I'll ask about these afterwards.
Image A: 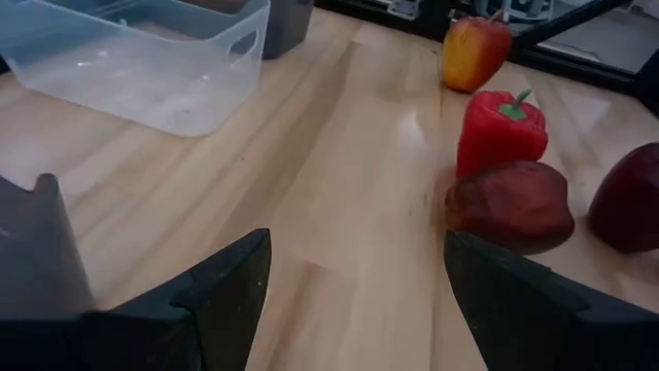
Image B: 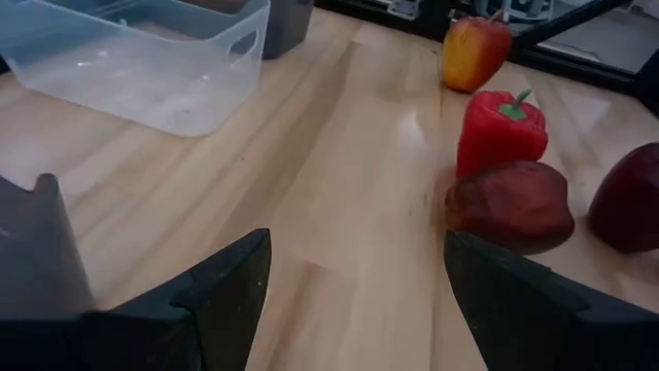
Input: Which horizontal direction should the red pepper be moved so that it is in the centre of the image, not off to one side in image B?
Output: Left.
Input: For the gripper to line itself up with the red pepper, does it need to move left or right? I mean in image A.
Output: Right.
